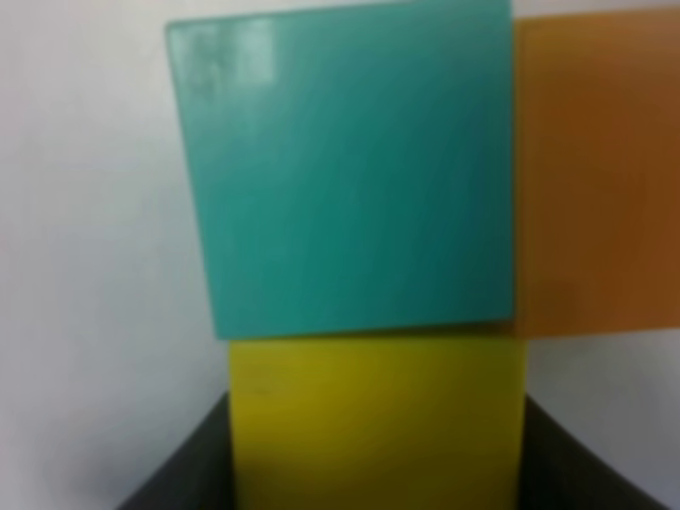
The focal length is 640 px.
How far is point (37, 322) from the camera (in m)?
0.11
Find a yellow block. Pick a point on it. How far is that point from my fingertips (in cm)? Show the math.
Where the fingertips would meet: at (362, 423), depth: about 12.0 cm
Yellow block: at (377, 420), depth: about 9.5 cm
Ahead = object depth - fingertip depth = 9.5 - 12.0 = -2.5 cm
Right of the fingertips: about 0.1 cm
Down from the fingertips: about -0.7 cm
Straight-line distance = sqrt(ahead^2 + right^2 + down^2) = sqrt((-2.5)^2 + 0.1^2 + (-0.7)^2) = 2.6 cm
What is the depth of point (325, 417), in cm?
9.5
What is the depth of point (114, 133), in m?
0.11
